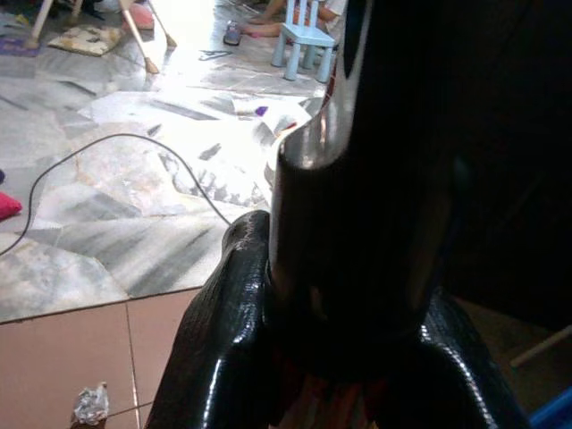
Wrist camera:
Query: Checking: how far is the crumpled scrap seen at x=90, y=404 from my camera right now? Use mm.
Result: 748 mm
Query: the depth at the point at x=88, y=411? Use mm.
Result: 739 mm
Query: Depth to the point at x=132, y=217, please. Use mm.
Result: 1175 mm
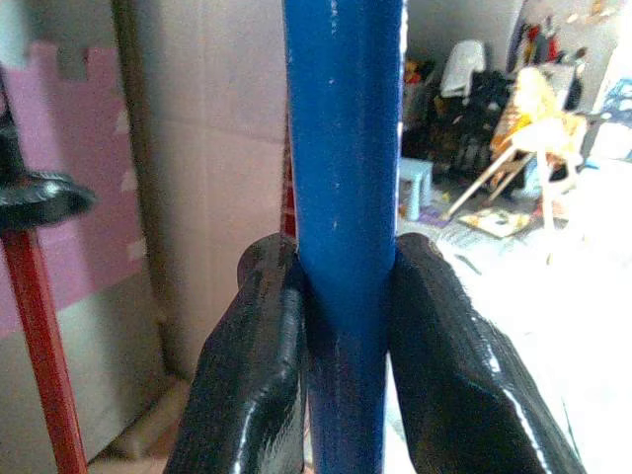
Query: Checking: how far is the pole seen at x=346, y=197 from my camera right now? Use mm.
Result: 71 mm
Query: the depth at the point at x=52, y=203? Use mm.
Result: 272 mm
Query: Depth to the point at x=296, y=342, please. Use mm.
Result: 64 mm
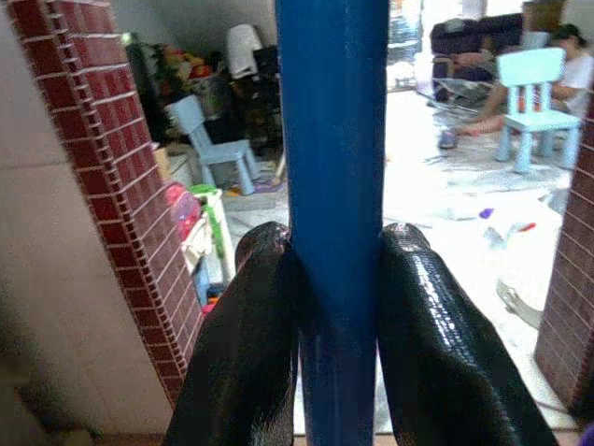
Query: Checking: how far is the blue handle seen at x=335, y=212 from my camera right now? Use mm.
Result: 75 mm
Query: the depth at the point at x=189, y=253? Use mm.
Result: 1042 mm
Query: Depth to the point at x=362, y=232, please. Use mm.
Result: 78 mm
